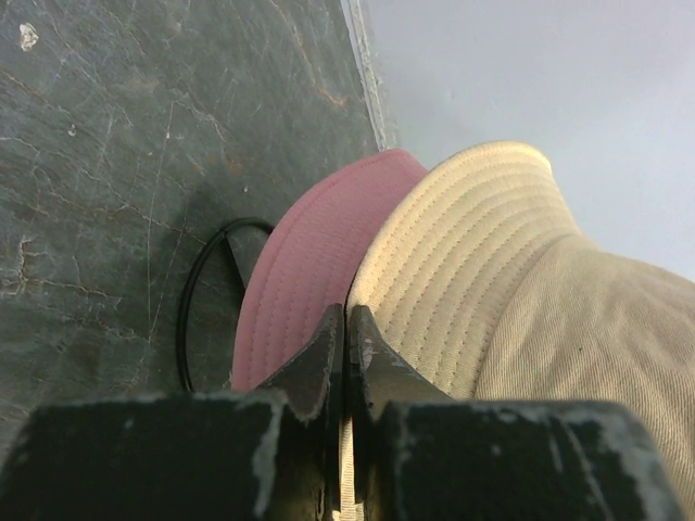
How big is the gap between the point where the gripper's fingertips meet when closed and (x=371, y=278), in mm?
16

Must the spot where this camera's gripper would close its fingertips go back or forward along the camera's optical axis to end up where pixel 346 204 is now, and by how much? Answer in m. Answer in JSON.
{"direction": "forward", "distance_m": 0.034}

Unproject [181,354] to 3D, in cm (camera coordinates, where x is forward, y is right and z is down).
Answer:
(23.0, -9.4, 5.2)

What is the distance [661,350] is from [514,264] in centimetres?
5.7

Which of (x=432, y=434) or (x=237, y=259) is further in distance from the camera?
(x=237, y=259)

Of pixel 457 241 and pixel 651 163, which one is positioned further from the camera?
pixel 651 163

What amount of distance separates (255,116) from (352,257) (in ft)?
0.570

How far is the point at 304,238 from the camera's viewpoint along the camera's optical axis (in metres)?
0.174

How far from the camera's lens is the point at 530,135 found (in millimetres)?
511

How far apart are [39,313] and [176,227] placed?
0.263 feet

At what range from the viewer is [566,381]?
142mm

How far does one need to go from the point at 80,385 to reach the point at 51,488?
17.9 cm

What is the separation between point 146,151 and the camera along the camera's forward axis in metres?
0.207

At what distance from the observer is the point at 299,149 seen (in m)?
0.355

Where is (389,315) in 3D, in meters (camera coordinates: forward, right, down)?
(0.149, 0.012, 0.020)

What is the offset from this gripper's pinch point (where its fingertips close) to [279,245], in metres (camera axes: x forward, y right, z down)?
(0.024, -0.028, -0.025)

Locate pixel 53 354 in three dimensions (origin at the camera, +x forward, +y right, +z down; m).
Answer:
(0.167, -0.119, 0.038)

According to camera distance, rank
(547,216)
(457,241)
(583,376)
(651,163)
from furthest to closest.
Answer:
1. (651,163)
2. (547,216)
3. (457,241)
4. (583,376)

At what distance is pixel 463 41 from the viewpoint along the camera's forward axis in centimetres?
44.8

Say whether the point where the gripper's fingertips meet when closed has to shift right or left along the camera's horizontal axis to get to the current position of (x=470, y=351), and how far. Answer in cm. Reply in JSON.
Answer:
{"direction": "right", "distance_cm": 4.4}

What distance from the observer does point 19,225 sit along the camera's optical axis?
0.503ft

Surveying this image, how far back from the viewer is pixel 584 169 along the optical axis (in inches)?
20.96

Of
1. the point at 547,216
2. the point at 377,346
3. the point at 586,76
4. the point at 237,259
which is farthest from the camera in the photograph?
the point at 586,76

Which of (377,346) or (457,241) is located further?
(457,241)

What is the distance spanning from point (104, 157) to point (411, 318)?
150mm

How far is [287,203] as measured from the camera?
0.339 meters

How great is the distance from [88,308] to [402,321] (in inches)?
5.29
